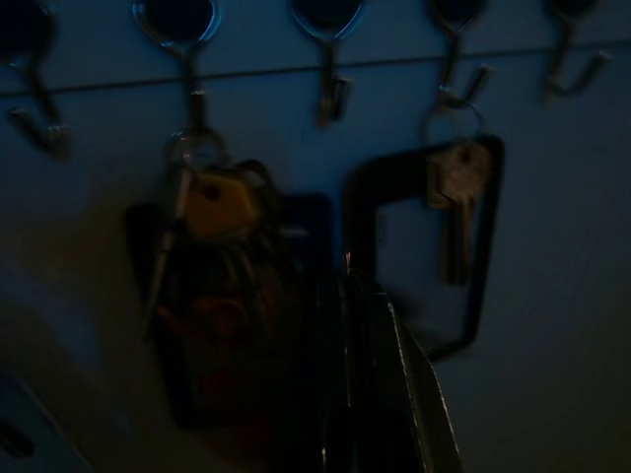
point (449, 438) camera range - 64 mm
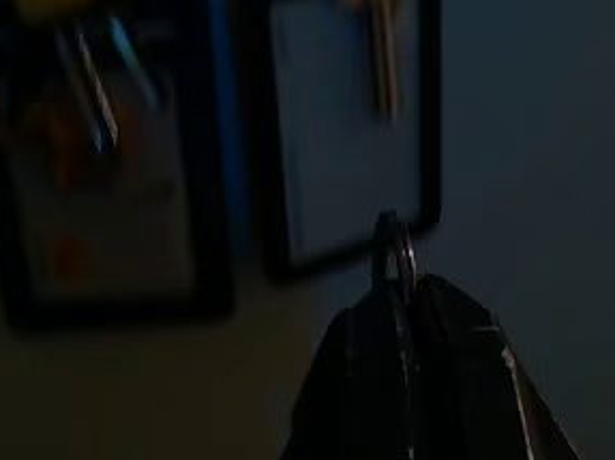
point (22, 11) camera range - 206 mm
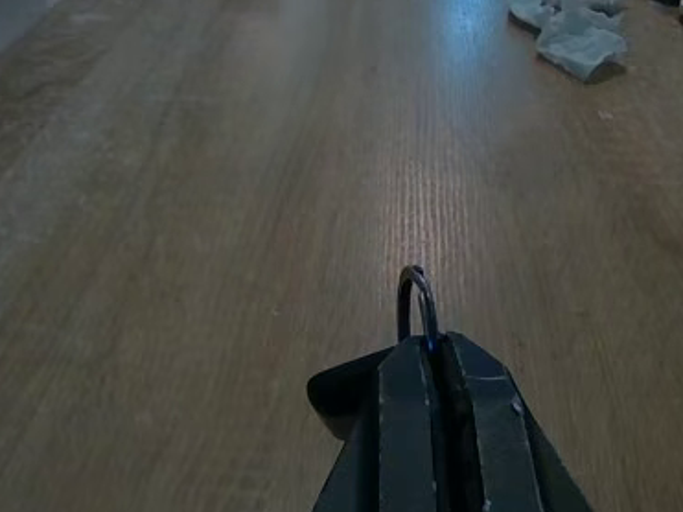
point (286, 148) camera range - 436 mm
